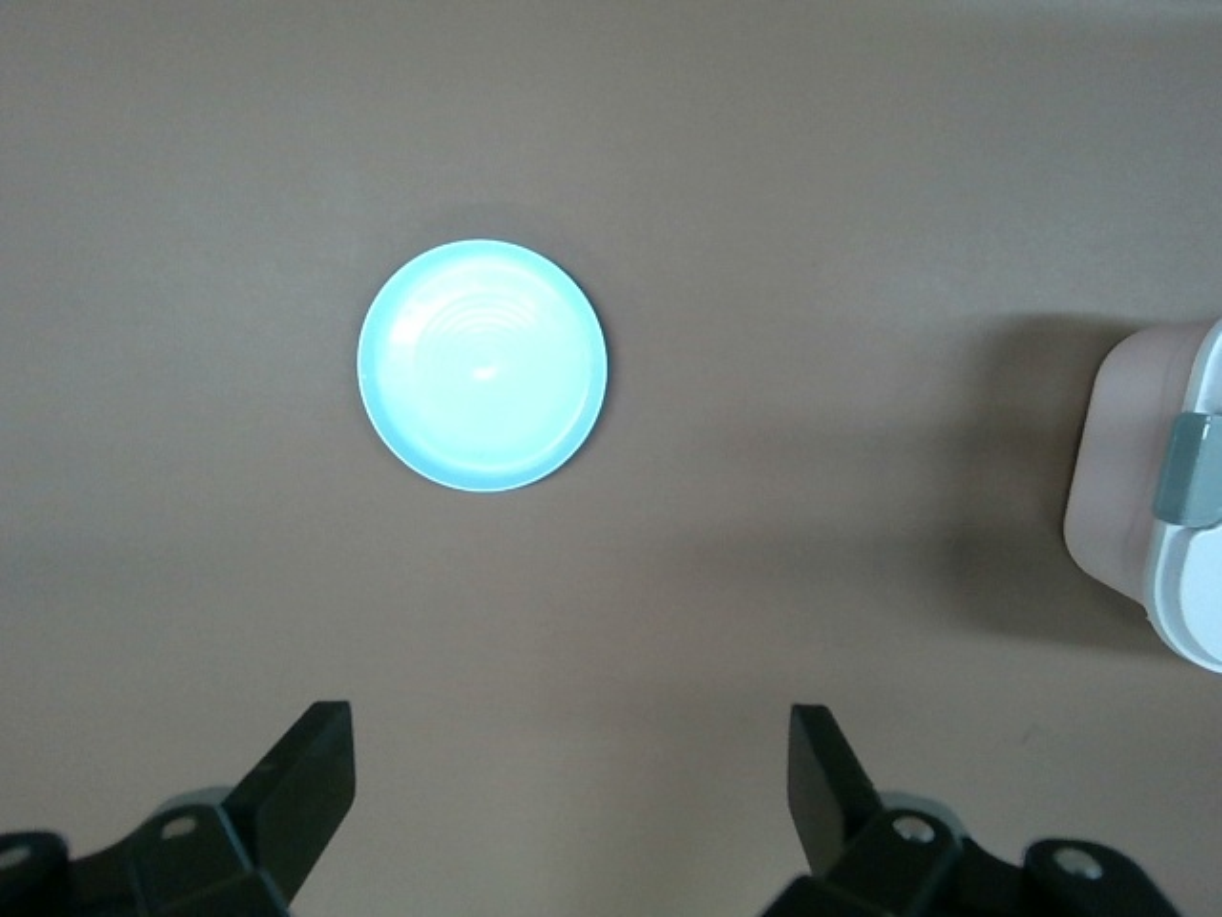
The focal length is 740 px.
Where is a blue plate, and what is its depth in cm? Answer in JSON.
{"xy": [482, 354], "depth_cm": 55.8}
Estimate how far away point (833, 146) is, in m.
0.542
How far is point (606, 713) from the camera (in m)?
0.602
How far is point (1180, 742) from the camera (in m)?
0.602
